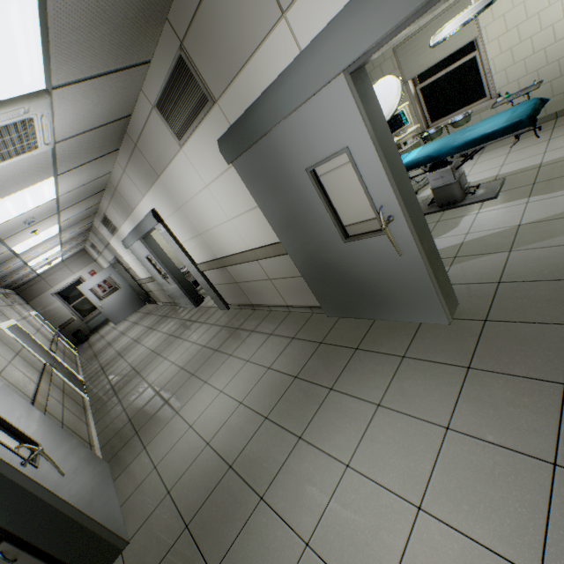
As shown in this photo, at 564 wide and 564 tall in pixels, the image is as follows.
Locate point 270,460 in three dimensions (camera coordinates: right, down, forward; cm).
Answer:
(-9, 147, 232)

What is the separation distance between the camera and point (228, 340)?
4633mm

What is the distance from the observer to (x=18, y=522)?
201 cm

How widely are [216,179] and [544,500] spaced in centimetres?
363

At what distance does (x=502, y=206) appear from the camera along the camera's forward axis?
3.51 meters

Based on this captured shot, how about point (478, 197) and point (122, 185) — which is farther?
point (122, 185)

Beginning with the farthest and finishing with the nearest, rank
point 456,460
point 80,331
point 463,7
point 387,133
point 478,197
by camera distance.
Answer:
point 80,331, point 463,7, point 478,197, point 387,133, point 456,460

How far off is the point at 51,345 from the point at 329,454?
8.68 meters

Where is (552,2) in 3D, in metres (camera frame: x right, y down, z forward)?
(3.94, -4.08, 4.11)

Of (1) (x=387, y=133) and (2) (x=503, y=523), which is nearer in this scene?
(2) (x=503, y=523)

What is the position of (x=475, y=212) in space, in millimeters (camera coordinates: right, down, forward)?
(2566, -918, 3740)

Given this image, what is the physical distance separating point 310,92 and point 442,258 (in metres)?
2.43

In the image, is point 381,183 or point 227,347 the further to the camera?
point 227,347

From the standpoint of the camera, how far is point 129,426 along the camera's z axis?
161 inches

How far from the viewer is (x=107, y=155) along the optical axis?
14.0ft

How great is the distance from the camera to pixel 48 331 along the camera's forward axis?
9578 millimetres

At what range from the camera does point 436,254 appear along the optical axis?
7.83 feet

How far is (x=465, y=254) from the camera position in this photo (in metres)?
3.14

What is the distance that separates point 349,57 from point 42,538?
3.87 m

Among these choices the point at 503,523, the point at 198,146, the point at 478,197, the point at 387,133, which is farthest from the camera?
the point at 478,197

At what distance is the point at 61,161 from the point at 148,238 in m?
3.15

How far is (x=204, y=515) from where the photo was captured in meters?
2.24

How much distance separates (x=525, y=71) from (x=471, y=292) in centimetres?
472
